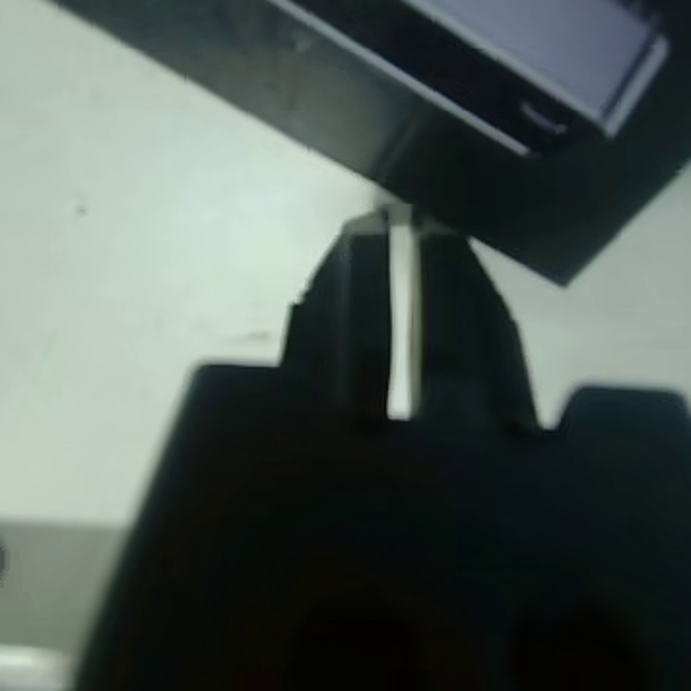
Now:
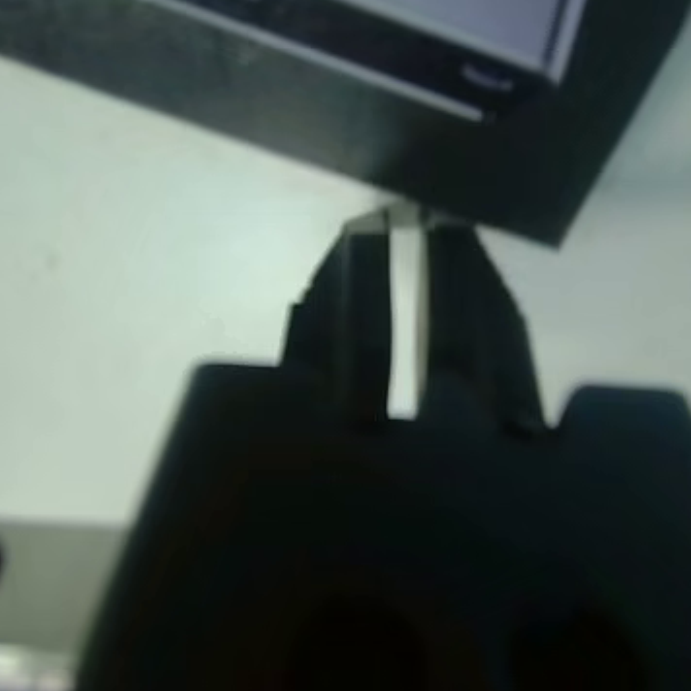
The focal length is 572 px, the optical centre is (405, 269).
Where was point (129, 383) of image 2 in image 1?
[156, 353]
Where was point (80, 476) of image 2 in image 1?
[100, 443]
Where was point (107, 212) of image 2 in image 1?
[143, 178]
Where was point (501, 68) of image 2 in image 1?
moved
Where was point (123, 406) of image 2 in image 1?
[149, 376]
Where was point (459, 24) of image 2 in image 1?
moved
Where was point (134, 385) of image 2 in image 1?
[163, 355]
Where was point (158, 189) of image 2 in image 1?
[199, 155]
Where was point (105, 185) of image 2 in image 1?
[143, 150]
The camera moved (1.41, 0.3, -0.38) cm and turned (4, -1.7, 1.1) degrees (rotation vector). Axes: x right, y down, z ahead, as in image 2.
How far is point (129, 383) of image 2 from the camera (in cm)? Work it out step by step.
Match in image 1: (156, 353)
Lens distortion: small
With the camera's turn undone = (156, 353) rotated by (-4, 1.7, -1.1) degrees = (175, 398)
Shift in x = 175 − 129 = 46 px
Pixels from centre = 175 − 405 = -230 px
Depth = (focal length × move right − pixels from centre × move ahead) / shift = (572 × 1.41 − (-230) × (-0.38)) / 46 = (806.52 − 87.4) / 46 = 719.12 / 46 = 15.6 cm
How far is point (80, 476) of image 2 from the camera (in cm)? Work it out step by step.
Match in image 1: (100, 443)
Lens distortion: small
With the camera's turn undone = (100, 443) rotated by (-4, 1.7, -1.1) degrees = (118, 490)
Shift in x = 118 − 80 = 38 px
Pixels from centre = 118 − 405 = -287 px
Depth = (focal length × move right − pixels from centre × move ahead) / shift = (572 × 1.41 − (-287) × (-0.38)) / 38 = (806.52 − 109.06) / 38 = 697.46 / 38 = 18.4 cm
